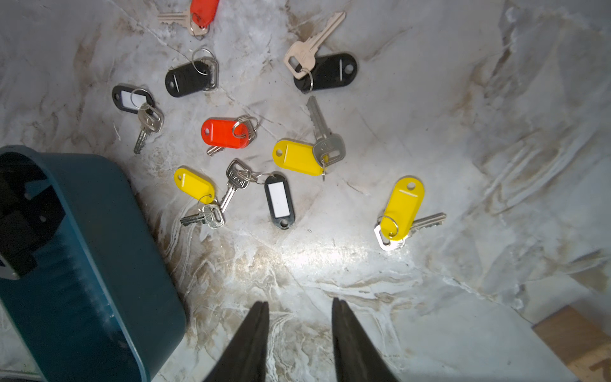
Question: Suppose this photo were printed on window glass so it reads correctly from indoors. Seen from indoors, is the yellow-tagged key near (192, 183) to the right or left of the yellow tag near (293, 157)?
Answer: left

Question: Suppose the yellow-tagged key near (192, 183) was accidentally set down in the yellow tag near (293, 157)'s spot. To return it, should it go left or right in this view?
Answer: left

